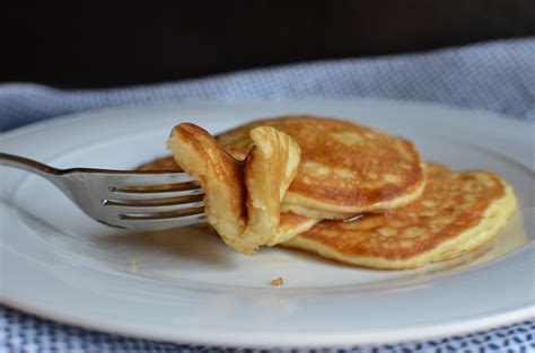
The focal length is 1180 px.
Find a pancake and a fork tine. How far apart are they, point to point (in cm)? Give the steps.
Pancake: pixel (419, 224), depth ≈ 44.1 cm
Fork tine: pixel (149, 206), depth ≈ 43.2 cm
Gap across the image ≈ 10.0 cm
Depth gap = 44.1 − 43.2 = 0.9 cm
Distance = √(gap across the image² + depth gap²) = √(10.0² + 0.9²) = 10.0 cm
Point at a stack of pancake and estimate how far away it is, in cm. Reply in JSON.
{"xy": [336, 191], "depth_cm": 44.0}
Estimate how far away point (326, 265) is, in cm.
42.3
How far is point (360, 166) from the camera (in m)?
0.459
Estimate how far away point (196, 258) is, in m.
0.429
